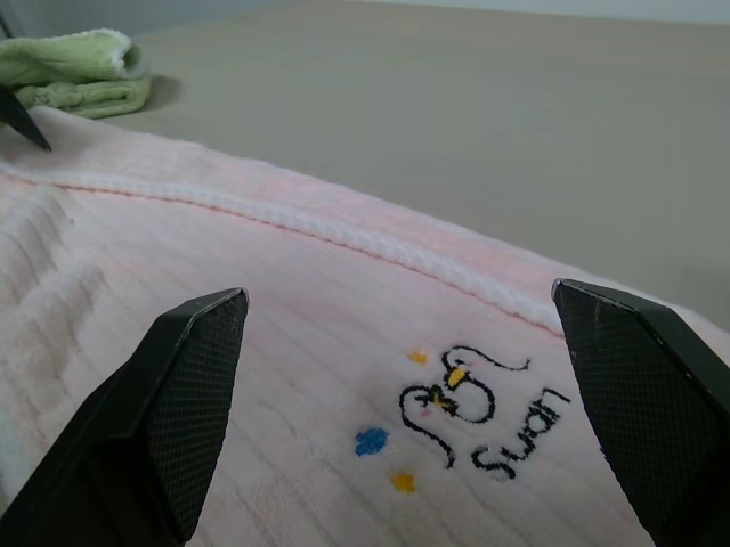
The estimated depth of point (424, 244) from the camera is 8.1 in.
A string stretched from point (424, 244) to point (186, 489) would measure 6.1 in.
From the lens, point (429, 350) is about 6.4 in away.
